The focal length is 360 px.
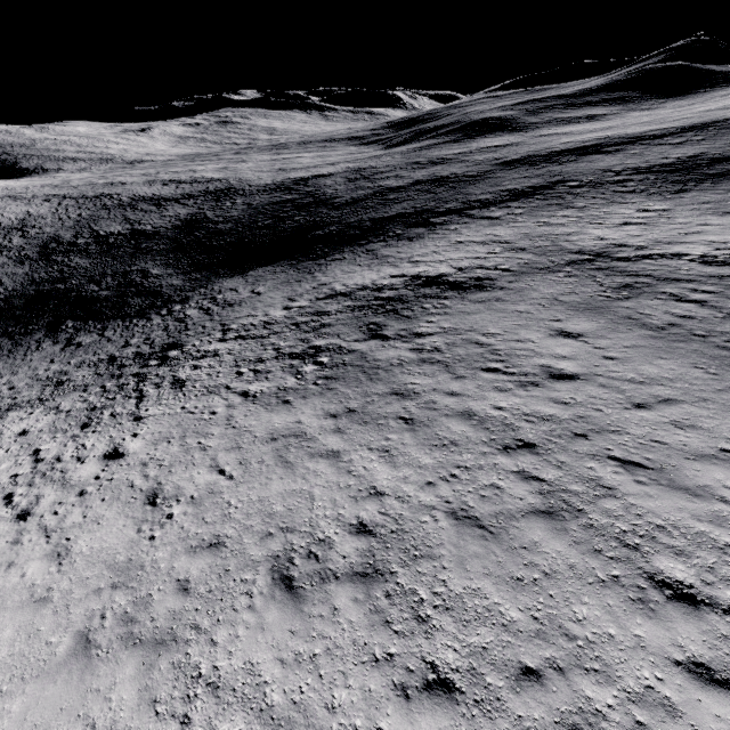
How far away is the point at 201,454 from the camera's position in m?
13.0

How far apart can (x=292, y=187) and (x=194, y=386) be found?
5901 centimetres

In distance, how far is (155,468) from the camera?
12.9m

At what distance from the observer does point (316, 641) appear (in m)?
6.52

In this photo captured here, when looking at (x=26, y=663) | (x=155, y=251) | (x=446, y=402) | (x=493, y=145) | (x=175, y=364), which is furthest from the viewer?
(x=493, y=145)

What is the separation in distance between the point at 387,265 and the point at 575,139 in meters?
42.7

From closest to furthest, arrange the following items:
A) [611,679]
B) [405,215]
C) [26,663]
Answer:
[611,679], [26,663], [405,215]

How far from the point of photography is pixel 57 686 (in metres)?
6.80

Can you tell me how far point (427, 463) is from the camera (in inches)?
389

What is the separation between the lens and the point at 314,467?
1086 centimetres

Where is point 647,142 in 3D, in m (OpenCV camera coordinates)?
(30.96, -24.46, 40.03)

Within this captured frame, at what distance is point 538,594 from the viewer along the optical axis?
21.1 ft

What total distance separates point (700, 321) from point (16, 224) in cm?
9459

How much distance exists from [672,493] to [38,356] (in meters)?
45.0

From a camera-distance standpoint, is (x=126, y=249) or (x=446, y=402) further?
(x=126, y=249)

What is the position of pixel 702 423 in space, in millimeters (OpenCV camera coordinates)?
(8318, 1450, 9008)

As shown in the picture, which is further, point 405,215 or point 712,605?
point 405,215

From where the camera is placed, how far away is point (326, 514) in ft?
29.9

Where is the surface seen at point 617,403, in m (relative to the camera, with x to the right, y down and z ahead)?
(7.11, 1.08, 10.27)

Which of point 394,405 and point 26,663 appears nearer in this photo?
point 26,663

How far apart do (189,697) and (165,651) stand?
116 cm

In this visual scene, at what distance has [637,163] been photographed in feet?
114

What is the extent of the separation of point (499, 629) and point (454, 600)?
2.73 ft
